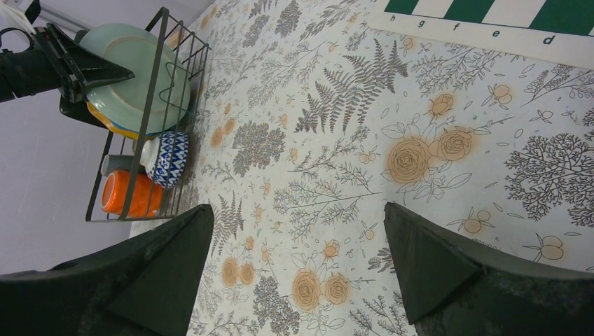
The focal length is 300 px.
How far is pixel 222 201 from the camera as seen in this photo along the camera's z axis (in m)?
0.480

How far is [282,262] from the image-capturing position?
356mm

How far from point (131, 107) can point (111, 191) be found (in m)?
0.163

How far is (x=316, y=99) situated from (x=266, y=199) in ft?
0.478

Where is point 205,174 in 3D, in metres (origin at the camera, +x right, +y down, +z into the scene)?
(-0.169, 0.006, 0.542)

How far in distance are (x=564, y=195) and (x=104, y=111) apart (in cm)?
60.1

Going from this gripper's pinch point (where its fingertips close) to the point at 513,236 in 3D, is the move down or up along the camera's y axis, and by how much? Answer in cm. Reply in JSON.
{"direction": "down", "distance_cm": 2.7}

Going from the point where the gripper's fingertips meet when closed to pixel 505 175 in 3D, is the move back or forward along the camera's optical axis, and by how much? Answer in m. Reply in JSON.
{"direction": "forward", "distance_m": 0.068}

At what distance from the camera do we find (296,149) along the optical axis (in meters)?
0.384

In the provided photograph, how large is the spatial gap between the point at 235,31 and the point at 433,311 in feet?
2.015

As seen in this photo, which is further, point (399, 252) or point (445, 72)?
point (445, 72)

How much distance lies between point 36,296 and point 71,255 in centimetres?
88.6

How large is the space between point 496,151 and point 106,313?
25.2 cm

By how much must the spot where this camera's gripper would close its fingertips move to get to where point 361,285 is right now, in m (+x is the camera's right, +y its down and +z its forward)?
(0.057, 0.087, 0.130)

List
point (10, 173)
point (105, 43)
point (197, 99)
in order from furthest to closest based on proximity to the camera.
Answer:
point (10, 173), point (197, 99), point (105, 43)

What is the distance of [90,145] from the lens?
0.799 m

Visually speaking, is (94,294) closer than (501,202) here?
Yes

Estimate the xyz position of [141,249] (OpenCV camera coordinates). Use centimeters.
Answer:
(-4.6, 2.3, 8.7)

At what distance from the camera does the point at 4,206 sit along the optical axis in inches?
26.36

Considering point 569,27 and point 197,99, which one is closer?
point 569,27

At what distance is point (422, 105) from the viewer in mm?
276

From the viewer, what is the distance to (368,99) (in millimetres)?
322

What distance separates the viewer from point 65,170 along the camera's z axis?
2.474ft

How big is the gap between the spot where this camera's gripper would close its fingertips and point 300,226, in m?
0.206

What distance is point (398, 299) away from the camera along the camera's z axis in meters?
0.252

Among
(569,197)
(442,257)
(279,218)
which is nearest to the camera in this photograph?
(442,257)

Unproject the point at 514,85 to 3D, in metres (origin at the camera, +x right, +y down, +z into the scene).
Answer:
(0.162, -0.065, 0.226)
